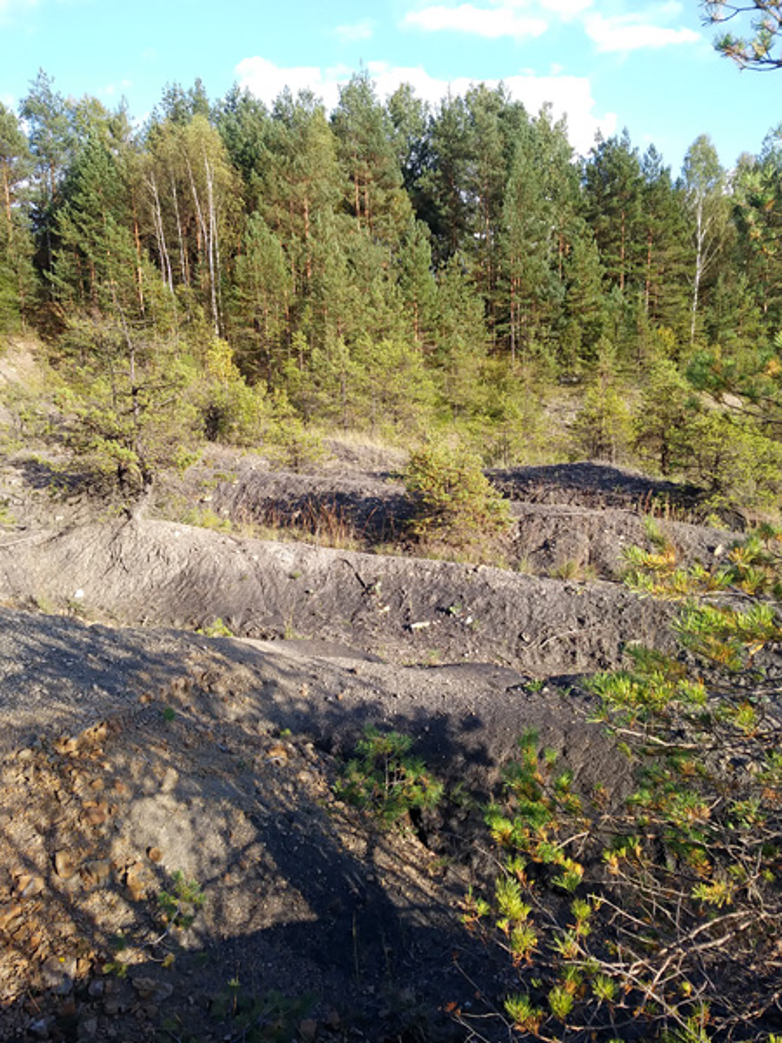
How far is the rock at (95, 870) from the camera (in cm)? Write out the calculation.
Endpoints: (80, 872), (110, 872)
Real size ≈ 13.0 cm
Apparent size = 110 − 80 = 30 px
Focal length ≈ 650 px
Distance from the camera = focal length × real size ÷ apparent size = 650 × 13.0 ÷ 30 = 281.7 cm
